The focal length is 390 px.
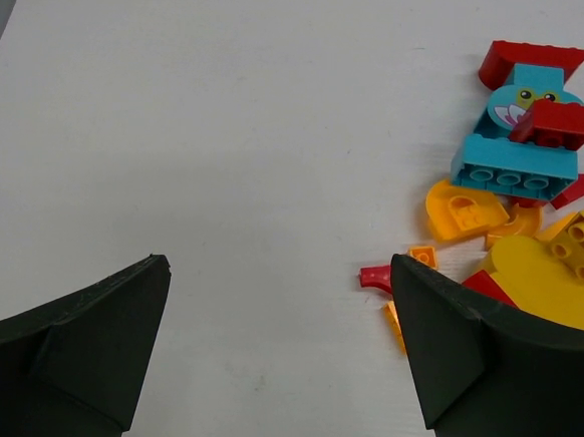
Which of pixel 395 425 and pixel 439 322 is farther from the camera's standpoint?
pixel 395 425

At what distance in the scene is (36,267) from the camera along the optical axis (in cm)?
28.2

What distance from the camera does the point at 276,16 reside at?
351 millimetres

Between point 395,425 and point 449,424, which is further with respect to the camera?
point 395,425

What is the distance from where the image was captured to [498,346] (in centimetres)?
7.0

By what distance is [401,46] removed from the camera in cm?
32.5

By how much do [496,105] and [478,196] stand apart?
63 millimetres

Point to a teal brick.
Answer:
(515,158)

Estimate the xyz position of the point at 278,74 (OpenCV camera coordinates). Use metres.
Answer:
(-0.011, -0.120, 0.326)

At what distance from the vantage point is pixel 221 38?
13.70 inches

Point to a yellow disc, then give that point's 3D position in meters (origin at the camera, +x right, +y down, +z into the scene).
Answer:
(540, 280), at (0.133, 0.033, 0.208)

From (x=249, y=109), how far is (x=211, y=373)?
198mm

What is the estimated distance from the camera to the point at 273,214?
0.916 feet

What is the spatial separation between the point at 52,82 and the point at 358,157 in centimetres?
28.1

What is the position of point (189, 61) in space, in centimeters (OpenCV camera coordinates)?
(-9.0, -13.7, 34.1)

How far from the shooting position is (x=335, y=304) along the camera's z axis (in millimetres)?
252

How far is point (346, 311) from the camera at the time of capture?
0.817 ft

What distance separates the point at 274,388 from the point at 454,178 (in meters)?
0.171

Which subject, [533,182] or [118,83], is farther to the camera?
[118,83]
